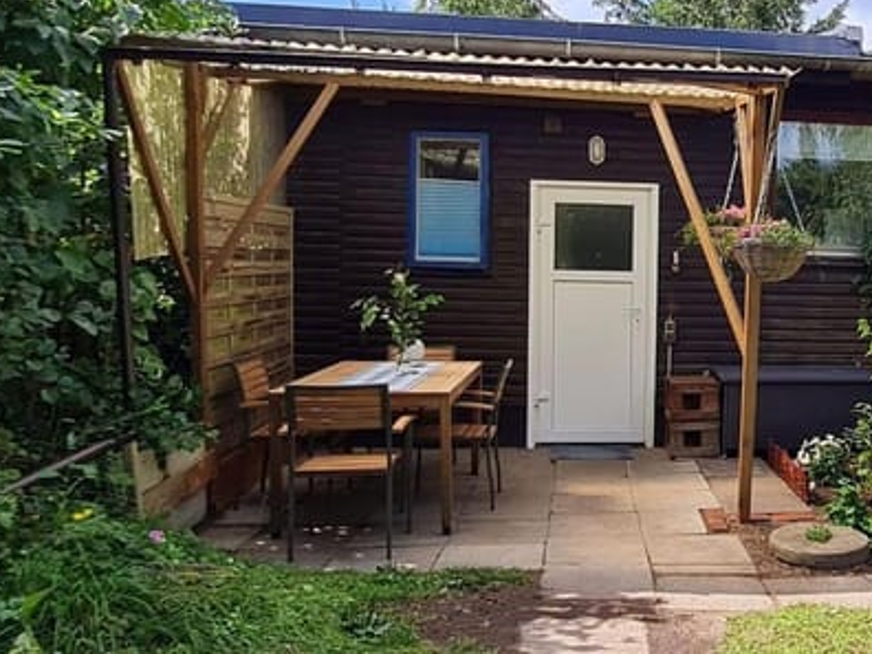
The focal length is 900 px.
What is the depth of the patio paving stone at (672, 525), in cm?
480.9
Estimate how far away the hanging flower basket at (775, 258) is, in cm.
432.4
